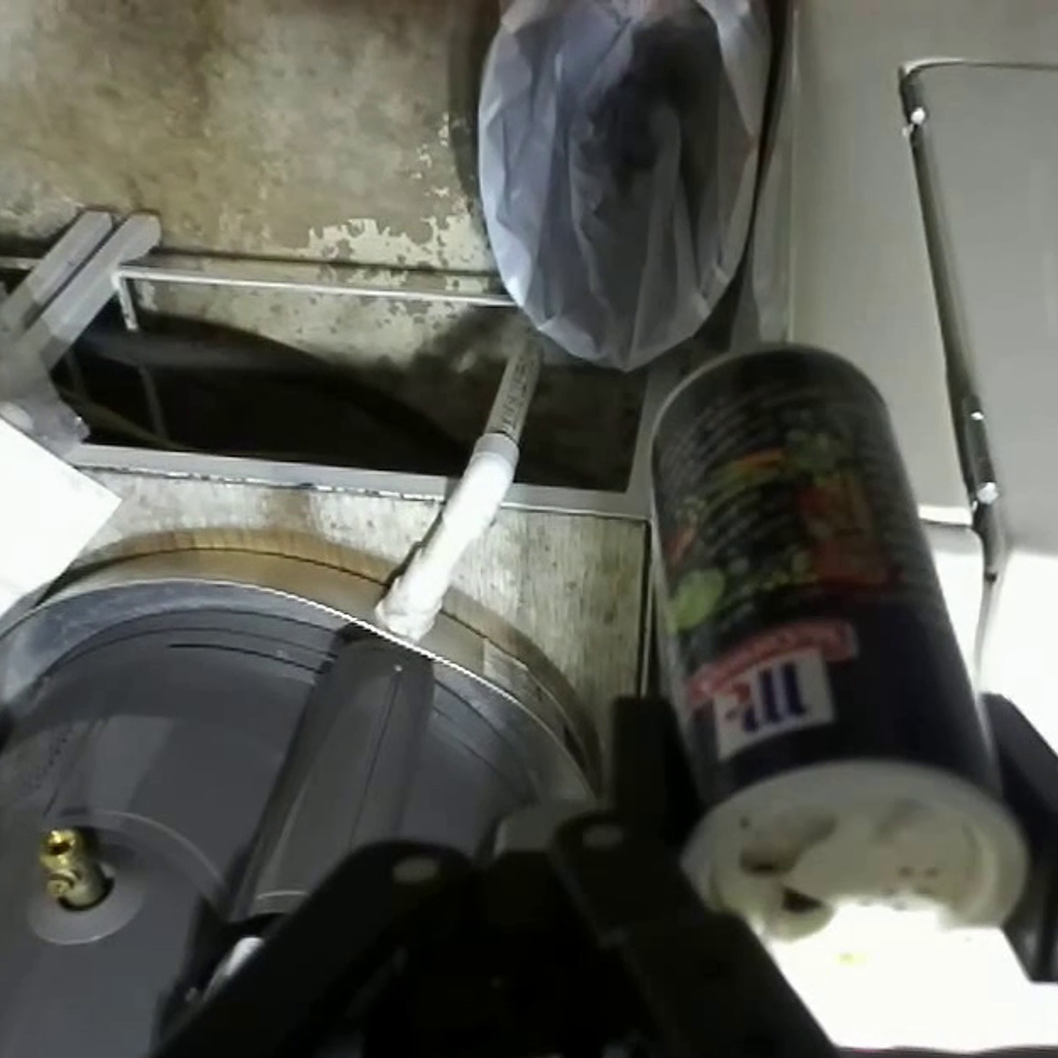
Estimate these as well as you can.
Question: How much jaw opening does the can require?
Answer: Approximately 1.4 inches

